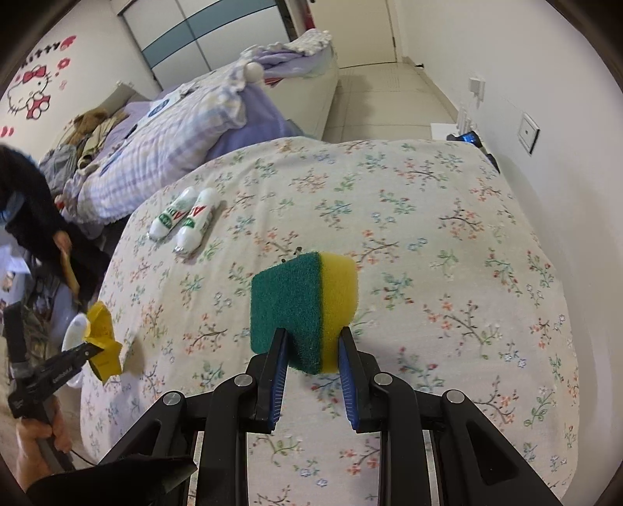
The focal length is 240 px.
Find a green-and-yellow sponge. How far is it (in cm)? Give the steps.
Pixel: (308, 296)
Endpoints: (303, 370), (305, 253)
Size in pixels = sqrt((305 - 303)**2 + (370 - 253)**2) = 117 px
Physical size ~ 5.9 cm
Distance = focal length * physical size / size in pixels = 240 * 5.9 / 117 = 12.1 cm
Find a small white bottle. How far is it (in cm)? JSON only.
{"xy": [178, 209], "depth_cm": 34.1}
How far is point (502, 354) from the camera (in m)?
0.164
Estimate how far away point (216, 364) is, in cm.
22.7
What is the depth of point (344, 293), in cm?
11.7
